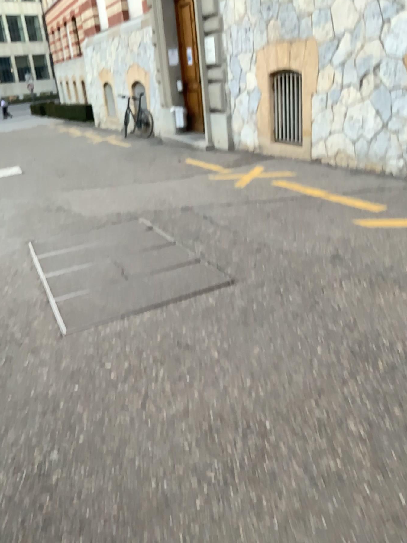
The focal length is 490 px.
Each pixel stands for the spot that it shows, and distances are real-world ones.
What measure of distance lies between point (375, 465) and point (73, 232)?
3807 mm

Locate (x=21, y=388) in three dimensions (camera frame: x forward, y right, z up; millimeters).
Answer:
(2421, -902, -580)

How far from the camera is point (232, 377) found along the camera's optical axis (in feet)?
7.39

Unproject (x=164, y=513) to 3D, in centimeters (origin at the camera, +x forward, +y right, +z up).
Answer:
(161, -13, -80)

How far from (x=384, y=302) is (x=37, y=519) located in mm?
2001

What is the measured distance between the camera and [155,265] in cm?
370

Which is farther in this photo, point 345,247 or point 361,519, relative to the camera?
point 345,247

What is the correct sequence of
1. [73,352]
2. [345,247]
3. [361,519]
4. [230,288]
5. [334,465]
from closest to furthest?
[361,519]
[334,465]
[73,352]
[230,288]
[345,247]

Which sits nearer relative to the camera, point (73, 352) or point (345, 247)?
point (73, 352)

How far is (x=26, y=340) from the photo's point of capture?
2.88 metres

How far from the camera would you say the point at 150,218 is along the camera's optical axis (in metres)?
4.94

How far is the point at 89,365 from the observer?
99.3 inches

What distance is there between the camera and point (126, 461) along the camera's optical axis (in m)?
1.86

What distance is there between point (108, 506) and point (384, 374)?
1.25 m

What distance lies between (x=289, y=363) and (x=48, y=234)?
3304 millimetres

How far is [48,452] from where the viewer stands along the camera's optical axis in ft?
6.45

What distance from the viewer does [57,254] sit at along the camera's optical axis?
422 cm

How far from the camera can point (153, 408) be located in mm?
2122

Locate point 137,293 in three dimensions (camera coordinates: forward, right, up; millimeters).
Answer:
(3277, -446, -146)

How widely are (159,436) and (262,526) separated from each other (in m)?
0.58

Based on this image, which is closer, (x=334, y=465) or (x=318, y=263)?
(x=334, y=465)

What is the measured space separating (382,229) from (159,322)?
201cm

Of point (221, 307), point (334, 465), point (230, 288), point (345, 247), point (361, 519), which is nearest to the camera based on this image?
point (361, 519)
